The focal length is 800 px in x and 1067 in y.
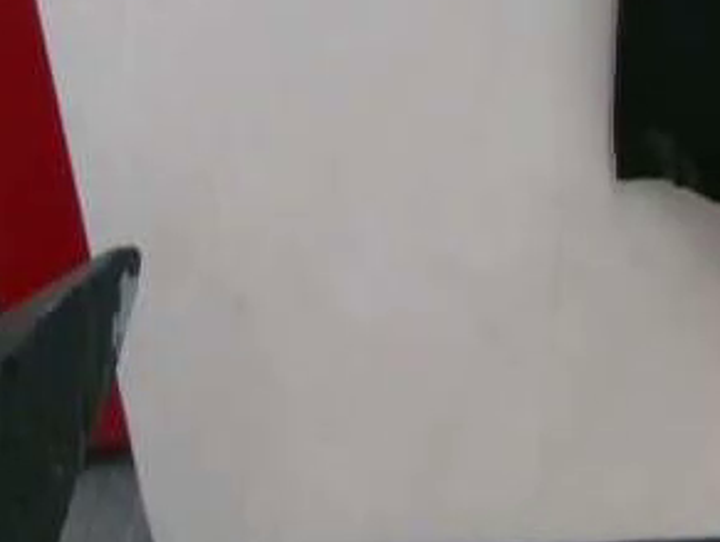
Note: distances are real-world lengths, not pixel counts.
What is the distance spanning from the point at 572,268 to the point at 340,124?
0.186 m

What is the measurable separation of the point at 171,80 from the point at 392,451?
278mm

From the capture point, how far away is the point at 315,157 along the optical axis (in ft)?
1.819

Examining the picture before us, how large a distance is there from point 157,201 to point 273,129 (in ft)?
0.313

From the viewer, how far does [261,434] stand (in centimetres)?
64.8

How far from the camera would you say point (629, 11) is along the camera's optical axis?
48.6 cm

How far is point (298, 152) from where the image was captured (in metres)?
0.554

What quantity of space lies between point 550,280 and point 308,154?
189 millimetres

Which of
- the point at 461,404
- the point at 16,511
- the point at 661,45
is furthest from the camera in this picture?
the point at 461,404

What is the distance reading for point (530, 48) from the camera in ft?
1.698

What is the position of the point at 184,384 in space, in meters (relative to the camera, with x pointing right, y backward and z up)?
(-0.137, -0.633, -0.067)

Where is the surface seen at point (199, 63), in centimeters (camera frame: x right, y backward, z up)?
(-10.5, -53.2, 10.3)

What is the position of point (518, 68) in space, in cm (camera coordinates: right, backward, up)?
(10.4, -52.3, 9.9)

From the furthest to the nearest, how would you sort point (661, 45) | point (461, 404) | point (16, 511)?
point (461, 404), point (661, 45), point (16, 511)

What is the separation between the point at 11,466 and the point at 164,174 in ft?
1.601

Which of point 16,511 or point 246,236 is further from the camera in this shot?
point 246,236

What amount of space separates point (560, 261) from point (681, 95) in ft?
0.418

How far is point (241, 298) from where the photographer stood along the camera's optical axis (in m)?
0.601

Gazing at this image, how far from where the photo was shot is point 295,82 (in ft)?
1.755

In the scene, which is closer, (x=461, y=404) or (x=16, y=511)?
(x=16, y=511)

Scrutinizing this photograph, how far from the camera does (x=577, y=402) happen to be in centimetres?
62.4

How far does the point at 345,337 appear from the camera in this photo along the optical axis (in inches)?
24.01

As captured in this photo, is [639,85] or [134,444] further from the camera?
[134,444]
